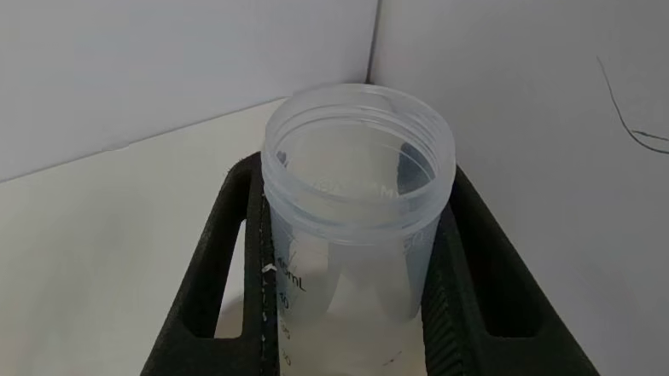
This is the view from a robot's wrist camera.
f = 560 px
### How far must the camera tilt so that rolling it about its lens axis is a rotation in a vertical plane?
56°.

